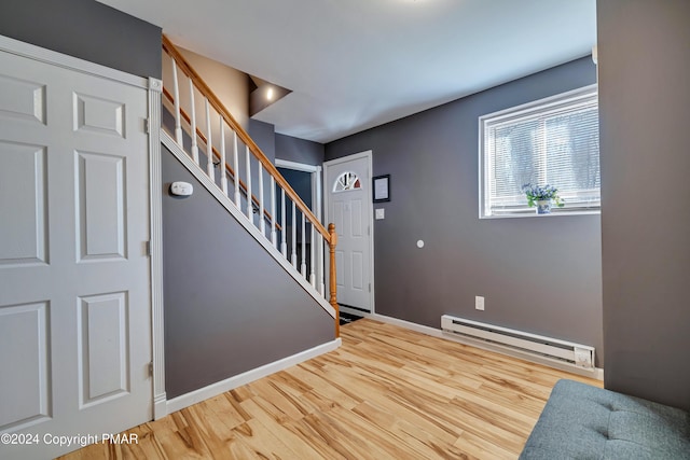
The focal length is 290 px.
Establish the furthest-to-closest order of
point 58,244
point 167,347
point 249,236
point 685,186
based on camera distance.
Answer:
point 249,236 → point 167,347 → point 58,244 → point 685,186

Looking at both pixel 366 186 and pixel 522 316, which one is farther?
pixel 366 186

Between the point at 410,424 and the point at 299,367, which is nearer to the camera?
the point at 410,424

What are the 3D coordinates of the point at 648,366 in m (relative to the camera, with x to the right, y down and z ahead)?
(1.09, 0.49, 1.03)

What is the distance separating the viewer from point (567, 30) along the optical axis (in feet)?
6.04

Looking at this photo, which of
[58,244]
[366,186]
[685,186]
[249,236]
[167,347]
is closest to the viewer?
[685,186]

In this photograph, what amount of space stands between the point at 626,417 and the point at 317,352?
2087 millimetres

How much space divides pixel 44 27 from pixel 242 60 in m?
1.08

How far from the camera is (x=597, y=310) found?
6.97ft

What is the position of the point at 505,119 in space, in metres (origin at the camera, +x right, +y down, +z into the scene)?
(1.45, -1.01, 2.60)

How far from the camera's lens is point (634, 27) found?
3.51ft

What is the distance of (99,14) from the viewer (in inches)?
62.5

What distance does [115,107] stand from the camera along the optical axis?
161cm

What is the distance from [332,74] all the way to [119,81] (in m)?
1.47

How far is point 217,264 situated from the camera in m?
2.00

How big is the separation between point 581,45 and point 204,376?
3.46 m

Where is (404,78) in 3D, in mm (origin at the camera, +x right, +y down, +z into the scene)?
(505, -1284, 2428)

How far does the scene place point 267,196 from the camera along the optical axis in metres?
3.38

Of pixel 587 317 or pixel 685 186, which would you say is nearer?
pixel 685 186

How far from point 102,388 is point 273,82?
248cm

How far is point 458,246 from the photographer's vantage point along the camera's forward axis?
2875mm

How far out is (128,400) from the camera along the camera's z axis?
165cm

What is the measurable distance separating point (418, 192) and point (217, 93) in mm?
2375
